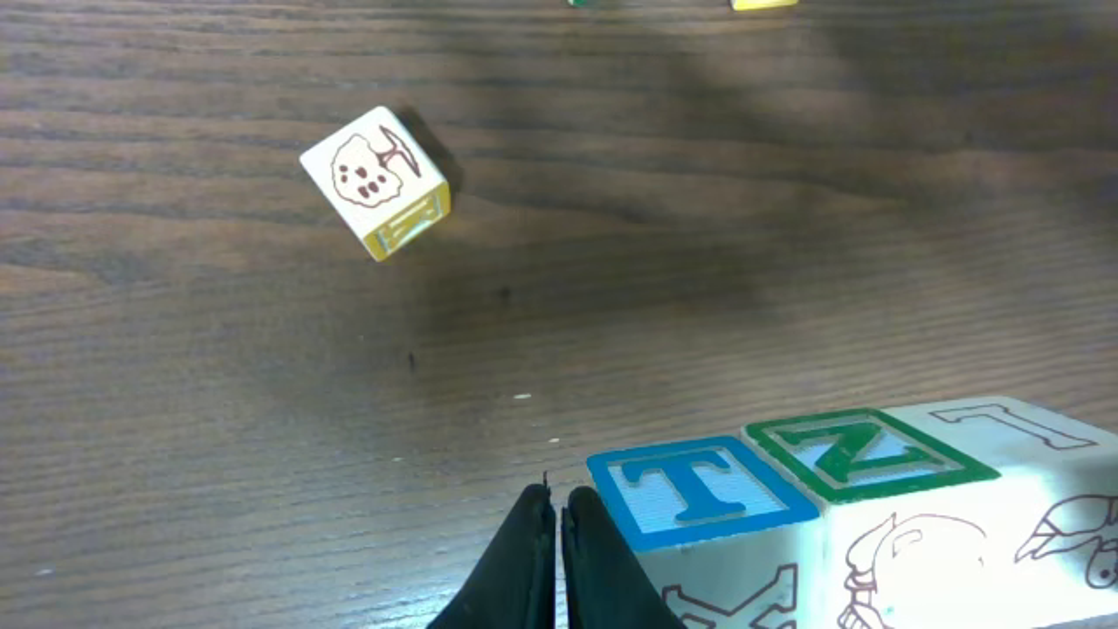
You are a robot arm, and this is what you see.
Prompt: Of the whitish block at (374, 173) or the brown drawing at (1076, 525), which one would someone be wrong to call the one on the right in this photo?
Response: the whitish block

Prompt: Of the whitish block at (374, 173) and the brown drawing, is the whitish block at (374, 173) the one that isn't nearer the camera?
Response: yes

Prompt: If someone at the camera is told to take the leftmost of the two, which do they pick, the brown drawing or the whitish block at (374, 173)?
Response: the whitish block

